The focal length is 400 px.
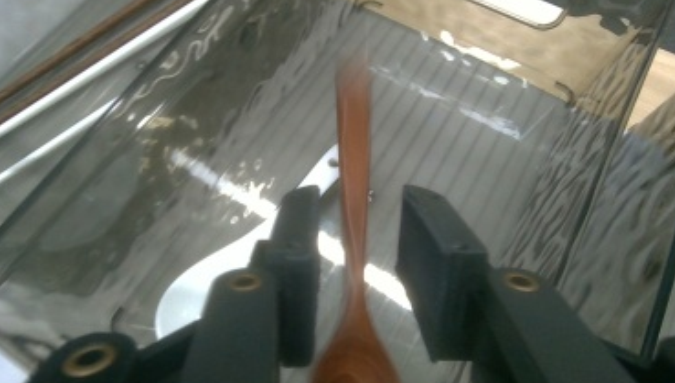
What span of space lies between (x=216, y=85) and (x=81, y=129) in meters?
0.103

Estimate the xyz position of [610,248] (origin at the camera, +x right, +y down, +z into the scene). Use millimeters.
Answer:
(114, 24, 169)

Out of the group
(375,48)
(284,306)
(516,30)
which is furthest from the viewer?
(375,48)

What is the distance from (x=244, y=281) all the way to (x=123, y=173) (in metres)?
0.120

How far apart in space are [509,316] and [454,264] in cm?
1.5

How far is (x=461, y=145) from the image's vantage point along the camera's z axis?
23.1 cm

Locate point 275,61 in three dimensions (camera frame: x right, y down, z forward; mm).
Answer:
(-36, -76, 230)

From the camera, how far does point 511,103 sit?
24.2cm

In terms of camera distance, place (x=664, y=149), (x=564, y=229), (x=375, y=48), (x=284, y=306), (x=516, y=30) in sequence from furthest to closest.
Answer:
(x=375, y=48), (x=516, y=30), (x=664, y=149), (x=564, y=229), (x=284, y=306)

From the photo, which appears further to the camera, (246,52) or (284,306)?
(246,52)

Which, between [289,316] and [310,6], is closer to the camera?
[289,316]

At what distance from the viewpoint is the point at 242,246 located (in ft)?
0.624

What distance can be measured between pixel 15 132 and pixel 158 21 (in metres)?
0.112

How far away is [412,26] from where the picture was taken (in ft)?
0.871

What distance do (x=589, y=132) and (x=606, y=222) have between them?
44 millimetres

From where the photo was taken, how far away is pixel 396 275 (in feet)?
0.660

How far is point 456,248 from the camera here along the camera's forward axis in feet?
0.253

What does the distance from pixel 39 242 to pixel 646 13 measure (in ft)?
0.895

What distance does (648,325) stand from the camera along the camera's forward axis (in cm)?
11.6

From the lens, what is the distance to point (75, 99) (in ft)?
0.785

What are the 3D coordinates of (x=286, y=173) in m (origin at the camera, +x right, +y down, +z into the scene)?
(-0.029, -0.010, 0.222)

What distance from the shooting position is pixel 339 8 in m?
0.263
